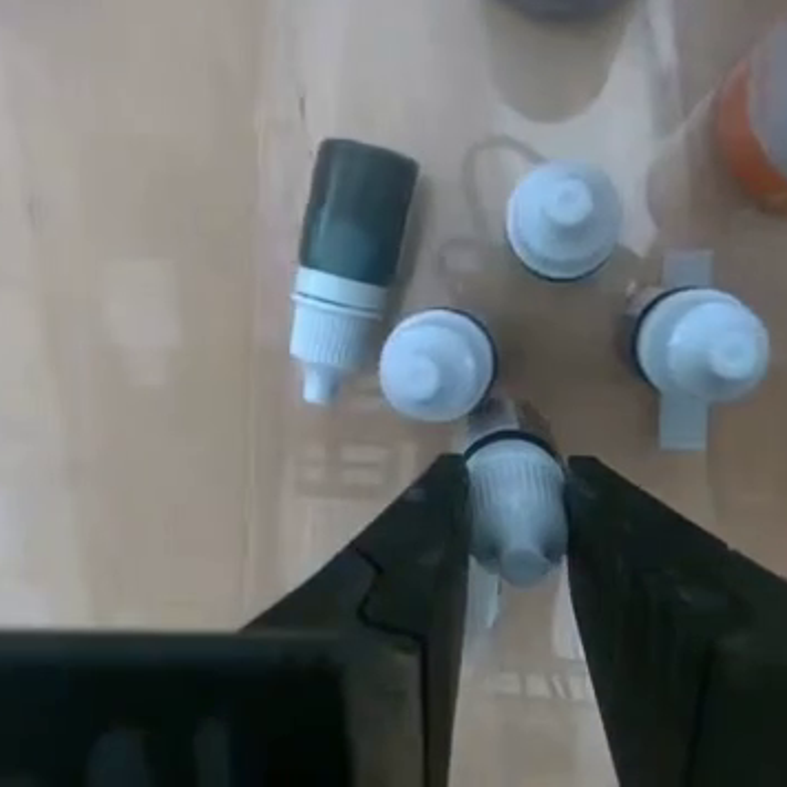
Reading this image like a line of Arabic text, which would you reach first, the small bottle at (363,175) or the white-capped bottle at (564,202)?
the white-capped bottle
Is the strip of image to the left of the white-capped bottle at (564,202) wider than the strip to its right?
yes
